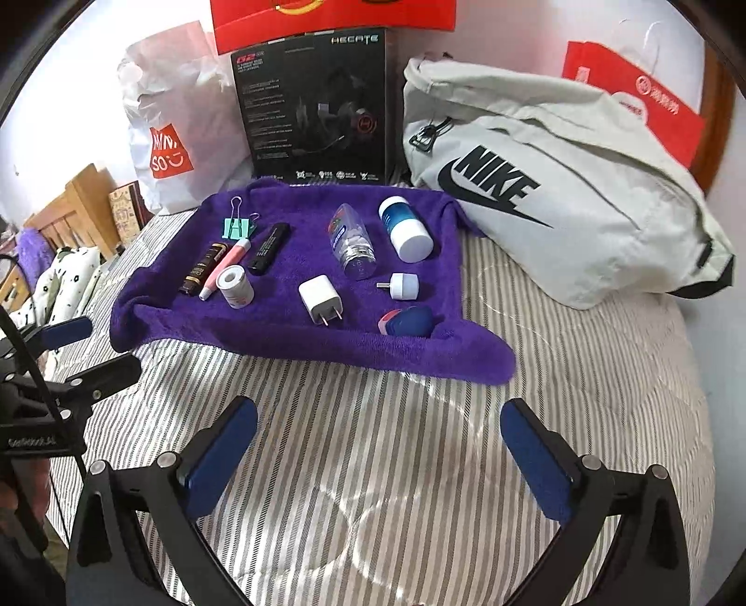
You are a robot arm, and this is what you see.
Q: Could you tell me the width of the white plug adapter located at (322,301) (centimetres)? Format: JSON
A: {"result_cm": 2.7}
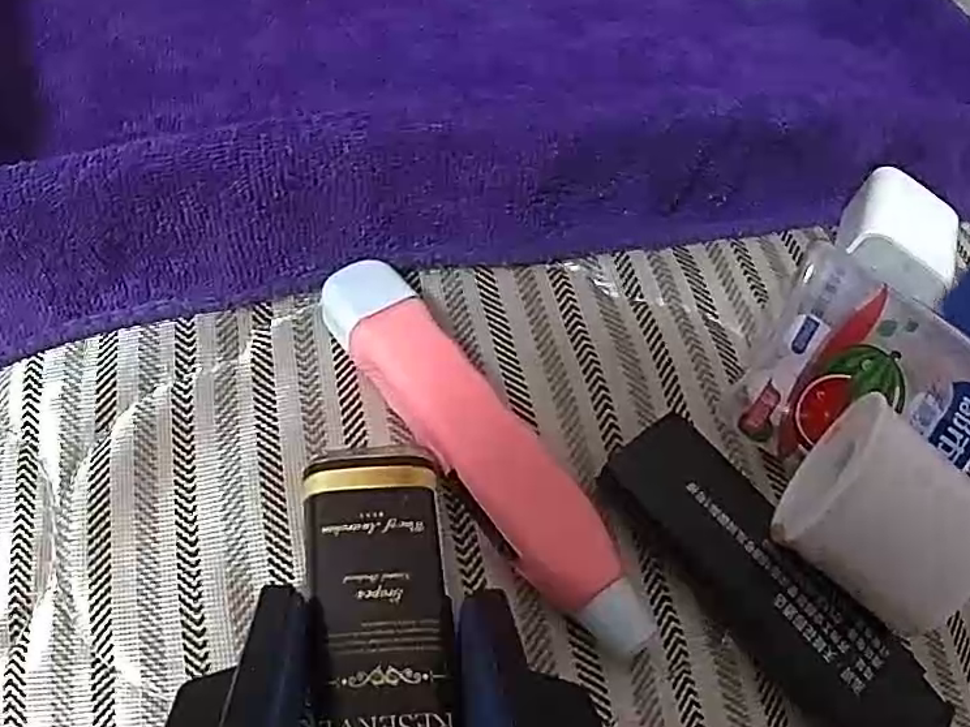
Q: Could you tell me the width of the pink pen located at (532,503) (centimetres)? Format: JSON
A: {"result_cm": 1.5}
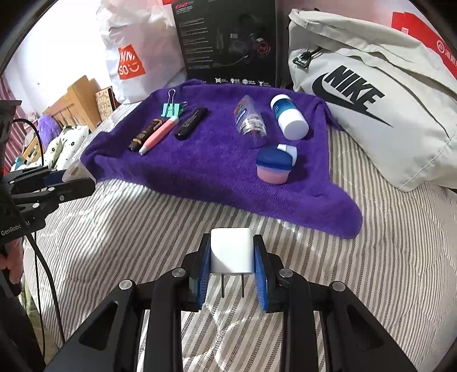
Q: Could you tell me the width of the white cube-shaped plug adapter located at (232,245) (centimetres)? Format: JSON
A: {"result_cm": 2.4}
